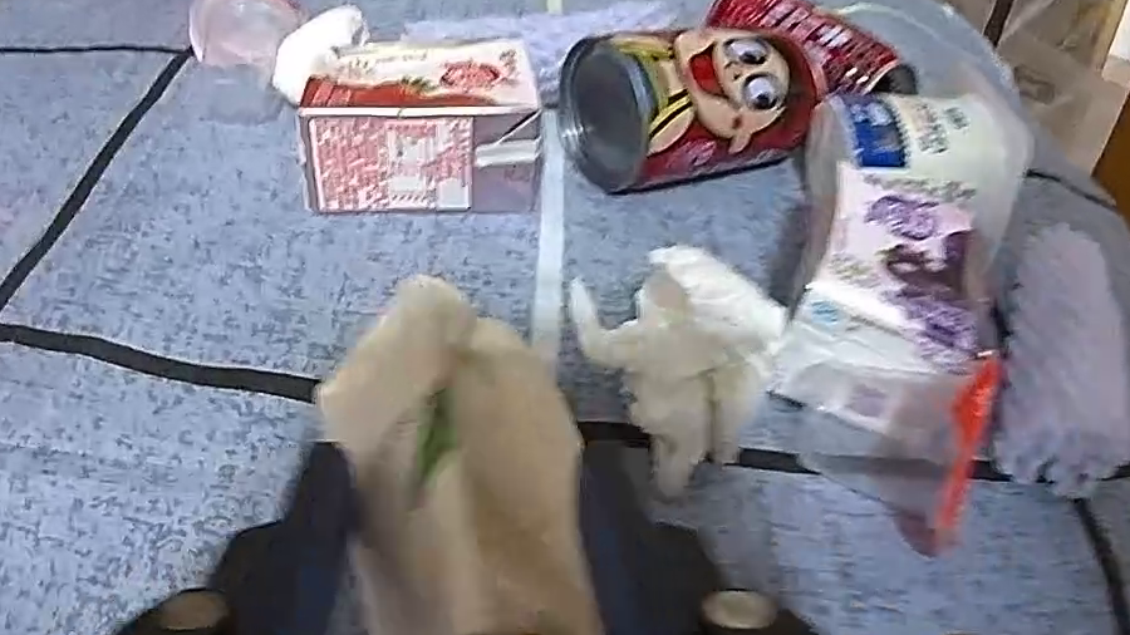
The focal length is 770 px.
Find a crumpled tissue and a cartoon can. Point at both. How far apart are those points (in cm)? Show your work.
Crumpled tissue: at (684, 345), depth ≈ 15.9 cm
Cartoon can: at (678, 119), depth ≈ 22.9 cm
Gap in the image plane ≈ 6.4 cm
Depth gap = 22.9 − 15.9 = 7.0 cm
Distance = √(gap in the image plane² + depth gap²) = √(6.4² + 7.0²) = 9.5 cm
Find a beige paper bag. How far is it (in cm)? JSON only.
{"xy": [477, 515], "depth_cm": 10.5}
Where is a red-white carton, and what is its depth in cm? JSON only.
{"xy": [413, 144], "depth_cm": 22.2}
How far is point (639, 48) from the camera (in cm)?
22.9
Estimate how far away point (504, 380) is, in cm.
12.9
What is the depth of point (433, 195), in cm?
23.3
